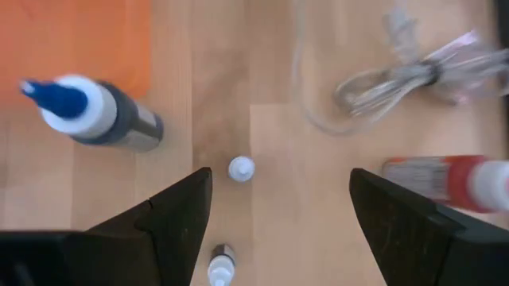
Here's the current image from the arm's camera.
Operator: sideways move needed to align with the bottle at pixel column 464, row 181? I need it in metres.
Robot: right: 0.109
Operator: Ignoring left-right and up-down, how far ahead of the fingers along the approach axis is the bottle at pixel column 464, row 181? I need it in metres.
Robot: 0.033
